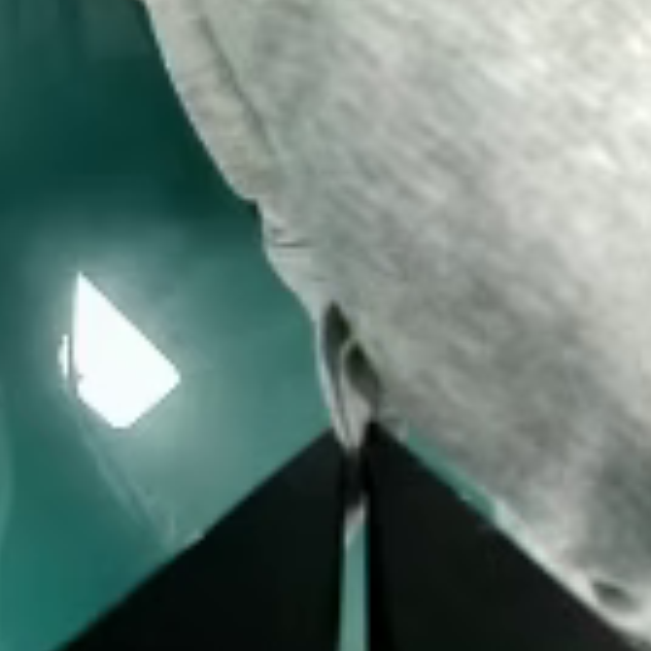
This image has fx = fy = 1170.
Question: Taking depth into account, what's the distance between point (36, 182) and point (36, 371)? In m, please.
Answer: 0.034 metres or so.

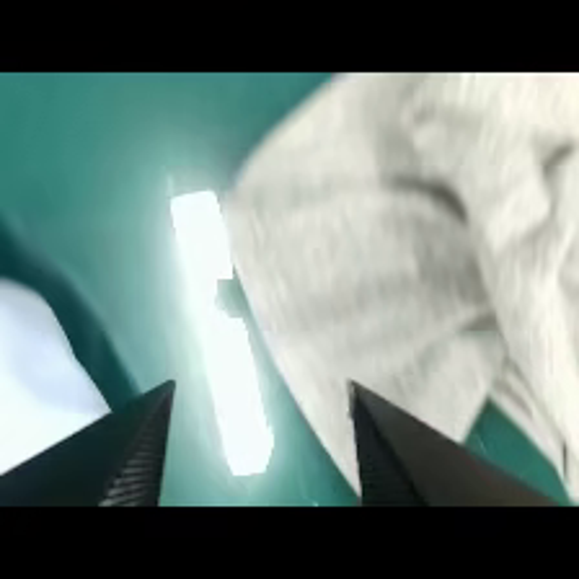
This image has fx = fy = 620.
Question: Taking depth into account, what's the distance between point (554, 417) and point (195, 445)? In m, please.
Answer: 0.189 metres or so.

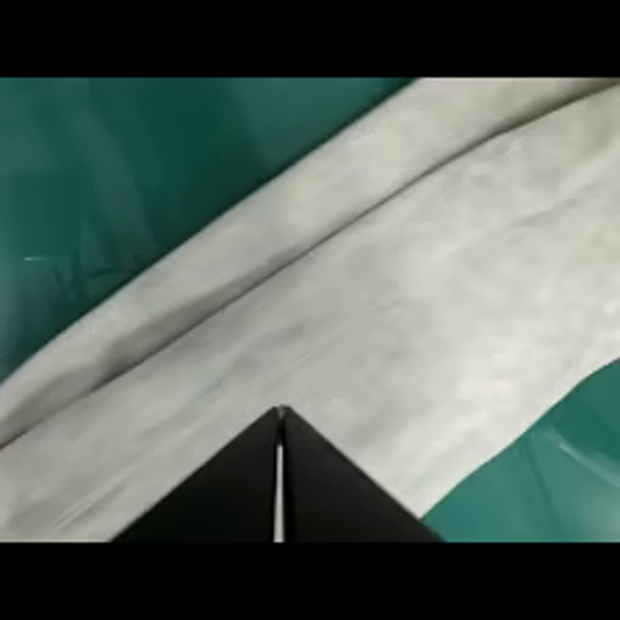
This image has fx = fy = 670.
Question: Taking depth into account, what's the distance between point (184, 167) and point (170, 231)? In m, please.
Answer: 0.022 metres or so.

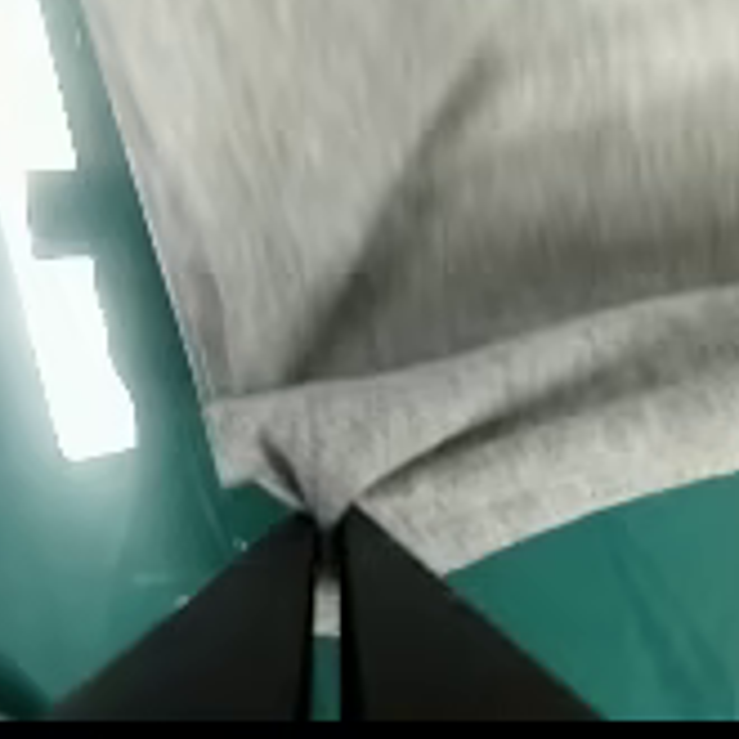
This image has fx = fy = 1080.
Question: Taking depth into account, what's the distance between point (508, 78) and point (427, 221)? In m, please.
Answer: 0.038 metres or so.

